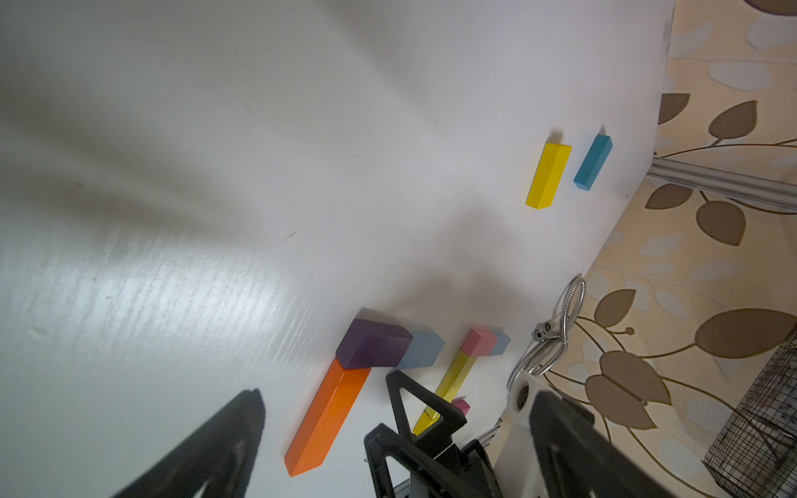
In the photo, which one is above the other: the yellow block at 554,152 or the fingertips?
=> the yellow block at 554,152
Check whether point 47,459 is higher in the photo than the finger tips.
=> no
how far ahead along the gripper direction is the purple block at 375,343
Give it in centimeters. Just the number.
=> 9
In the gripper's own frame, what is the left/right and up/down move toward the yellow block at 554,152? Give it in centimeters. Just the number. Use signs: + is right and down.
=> (15, -4)
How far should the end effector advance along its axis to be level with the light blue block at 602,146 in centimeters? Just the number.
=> 30
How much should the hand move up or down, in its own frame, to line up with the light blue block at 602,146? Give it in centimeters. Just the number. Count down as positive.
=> -4
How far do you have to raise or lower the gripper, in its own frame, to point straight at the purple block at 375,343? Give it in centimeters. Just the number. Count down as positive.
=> 6
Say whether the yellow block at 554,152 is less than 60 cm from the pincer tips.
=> yes
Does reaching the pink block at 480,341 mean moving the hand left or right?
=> right
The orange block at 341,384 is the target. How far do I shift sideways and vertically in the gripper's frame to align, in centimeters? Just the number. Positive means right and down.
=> (-4, 8)
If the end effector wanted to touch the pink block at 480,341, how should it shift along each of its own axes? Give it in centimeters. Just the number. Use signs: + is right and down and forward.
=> (10, 16, 19)
